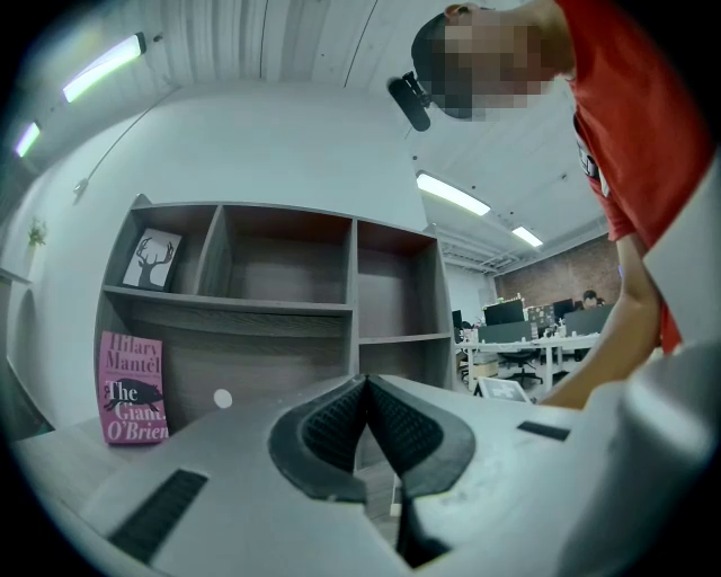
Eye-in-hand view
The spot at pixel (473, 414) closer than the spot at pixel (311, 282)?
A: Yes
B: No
A
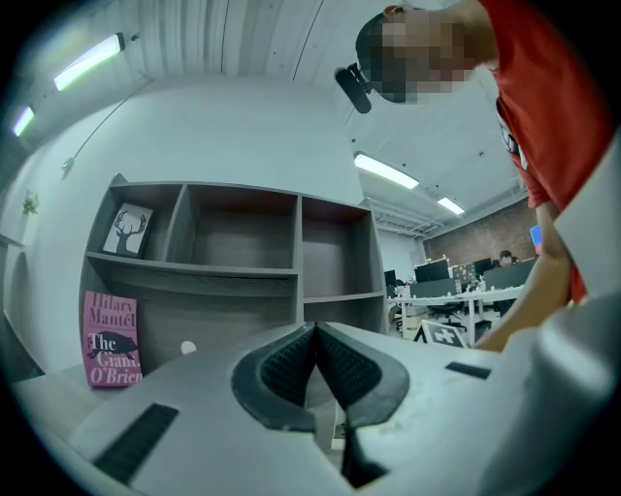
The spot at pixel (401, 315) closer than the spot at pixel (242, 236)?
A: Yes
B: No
B
